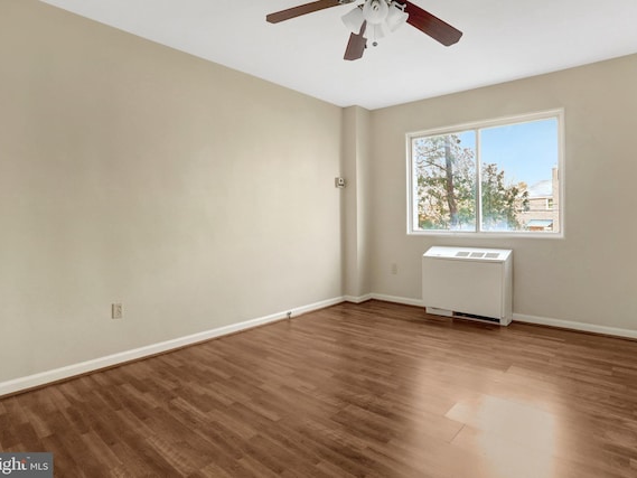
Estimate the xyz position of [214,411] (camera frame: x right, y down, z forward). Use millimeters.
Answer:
(-624, 1039, 2290)

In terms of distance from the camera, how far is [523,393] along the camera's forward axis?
2.42m

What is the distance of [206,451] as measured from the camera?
1.89 m

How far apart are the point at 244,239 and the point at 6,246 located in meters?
1.92

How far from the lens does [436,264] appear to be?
435 cm

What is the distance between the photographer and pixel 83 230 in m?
2.88

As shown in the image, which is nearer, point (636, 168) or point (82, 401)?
point (82, 401)

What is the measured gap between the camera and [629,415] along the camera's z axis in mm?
2078

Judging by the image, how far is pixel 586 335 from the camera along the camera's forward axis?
357cm

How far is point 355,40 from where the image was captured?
2361mm

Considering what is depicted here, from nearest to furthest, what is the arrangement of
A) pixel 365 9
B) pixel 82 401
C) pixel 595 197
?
pixel 365 9 → pixel 82 401 → pixel 595 197

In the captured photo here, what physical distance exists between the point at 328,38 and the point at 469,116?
2133mm

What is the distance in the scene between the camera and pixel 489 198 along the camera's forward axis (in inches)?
173

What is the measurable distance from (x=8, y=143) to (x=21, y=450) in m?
1.88

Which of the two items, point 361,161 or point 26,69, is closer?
point 26,69

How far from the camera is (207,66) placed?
363 cm

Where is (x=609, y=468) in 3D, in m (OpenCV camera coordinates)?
(1.32, 1.04, 1.65)

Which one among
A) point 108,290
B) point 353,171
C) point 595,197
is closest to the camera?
point 108,290

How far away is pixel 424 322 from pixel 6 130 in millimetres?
3955

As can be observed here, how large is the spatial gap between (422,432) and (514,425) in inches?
20.8

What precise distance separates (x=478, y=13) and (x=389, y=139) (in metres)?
2.43

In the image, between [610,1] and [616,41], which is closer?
[610,1]

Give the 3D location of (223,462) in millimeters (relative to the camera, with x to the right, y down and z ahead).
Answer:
(-449, 1064, 1803)
